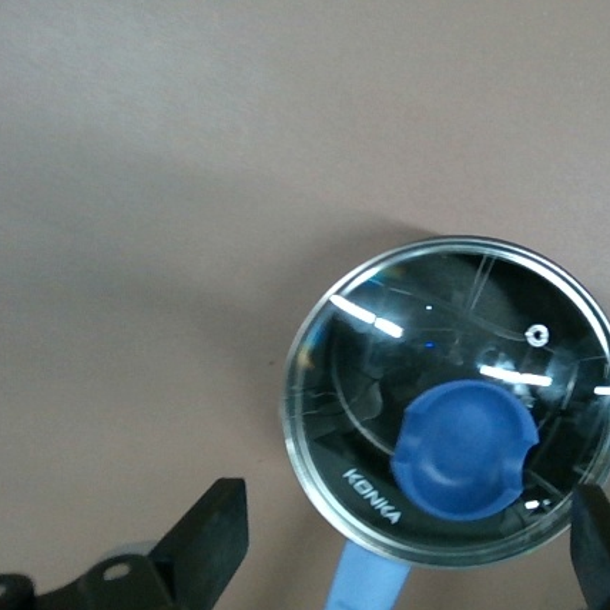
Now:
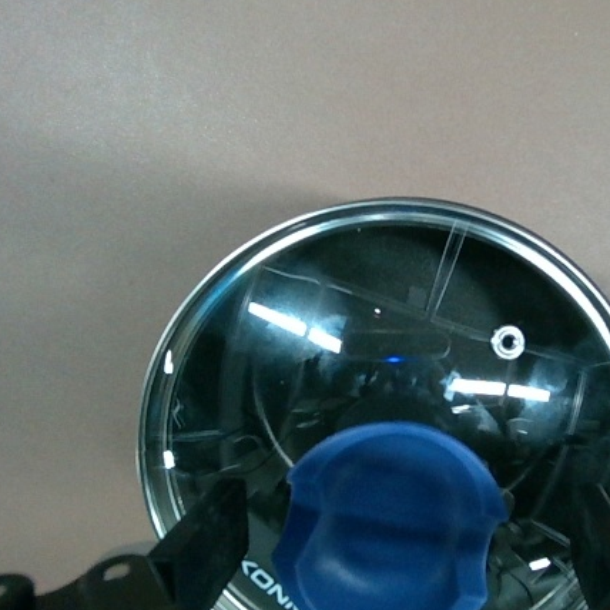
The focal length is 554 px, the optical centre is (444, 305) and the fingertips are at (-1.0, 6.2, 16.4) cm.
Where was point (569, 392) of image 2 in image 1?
[565, 380]
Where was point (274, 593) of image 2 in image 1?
[369, 497]
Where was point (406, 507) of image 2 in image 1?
[474, 434]
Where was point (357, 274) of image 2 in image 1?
[417, 281]
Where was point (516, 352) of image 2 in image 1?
[542, 342]
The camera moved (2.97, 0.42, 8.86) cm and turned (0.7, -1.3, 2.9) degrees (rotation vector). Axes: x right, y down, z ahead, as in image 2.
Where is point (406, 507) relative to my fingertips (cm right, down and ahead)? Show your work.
In image 1: (474, 434)
Lens distortion: small
With the camera's turn undone = (474, 434) rotated by (-0.7, 1.3, -2.9) degrees = (493, 439)
Parallax in x = 493 - 406 = 87 px
Pixels from centre = 493 - 444 = 49 px
Depth = (focal length * move right - pixels from centre * move ahead) / parallax = (554 * 2.97 - 49 * 8.86) / 87 = (1645.38 - 434.14) / 87 = 1211.24 / 87 = 13.9 cm
Right of the camera = (x - centre x) * depth / focal length = (406 - 444) * 13.9 / 554 = -1.0 cm
Down from the camera = (y - centre y) * depth / focal length = (507 - 305) * 13.9 / 554 = 5.1 cm
From the fingertips = (right, down, depth) - fingertips = (-1.0, 5.1, 13.9) - (-1.0, 6.2, 16.4) = (0.0, -1.1, -2.5) cm
Between the fingers? maybe
